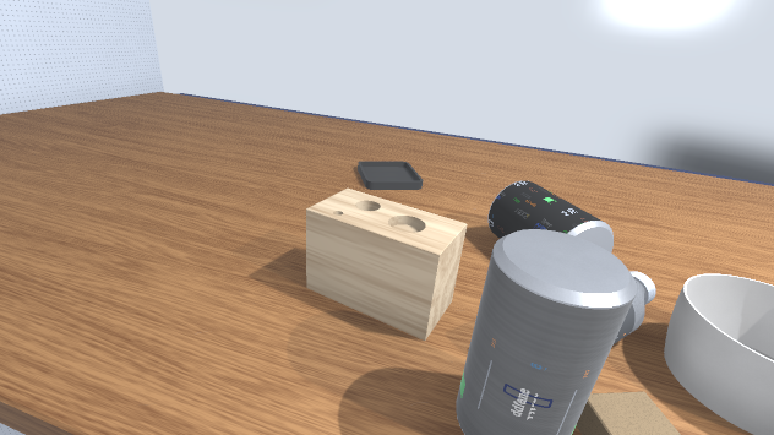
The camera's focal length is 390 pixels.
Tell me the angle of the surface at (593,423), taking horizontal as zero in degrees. 89°
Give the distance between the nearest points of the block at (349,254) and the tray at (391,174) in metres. 0.20 metres
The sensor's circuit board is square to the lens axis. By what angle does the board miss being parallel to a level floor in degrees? 64°
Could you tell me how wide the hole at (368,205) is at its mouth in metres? 0.02 metres
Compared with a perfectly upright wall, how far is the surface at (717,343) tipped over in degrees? 2°
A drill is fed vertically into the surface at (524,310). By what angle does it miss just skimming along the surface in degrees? 0°
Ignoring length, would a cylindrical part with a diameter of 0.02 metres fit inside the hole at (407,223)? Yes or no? Yes
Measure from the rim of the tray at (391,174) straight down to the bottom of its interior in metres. 0.01 metres
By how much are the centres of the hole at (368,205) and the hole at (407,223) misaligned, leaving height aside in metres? 0.04 metres
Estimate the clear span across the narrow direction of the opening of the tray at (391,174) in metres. 0.08 metres
